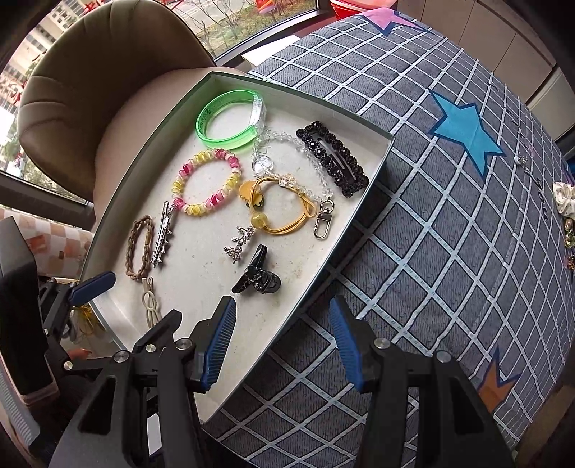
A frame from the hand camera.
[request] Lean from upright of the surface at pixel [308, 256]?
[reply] approximately 87 deg
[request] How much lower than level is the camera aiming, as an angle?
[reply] approximately 77 deg
